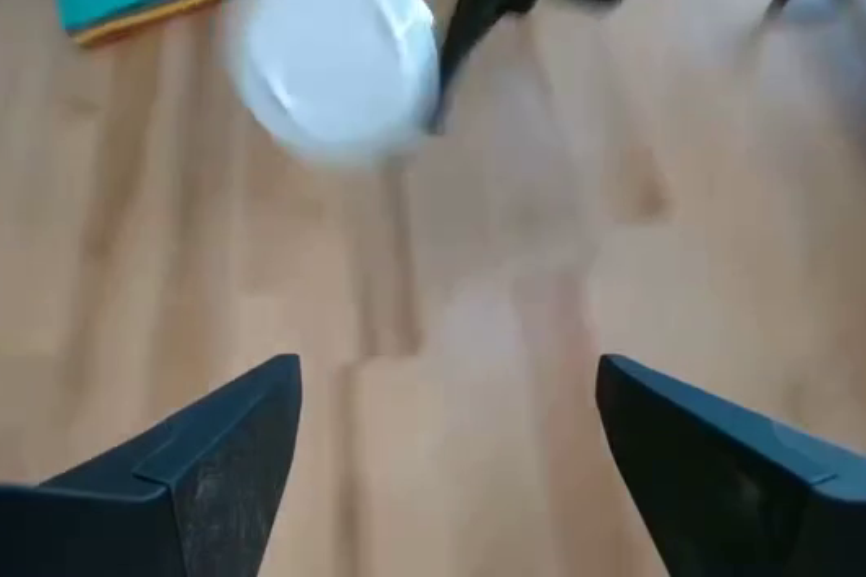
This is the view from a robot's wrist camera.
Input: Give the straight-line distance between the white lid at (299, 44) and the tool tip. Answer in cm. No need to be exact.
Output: 11
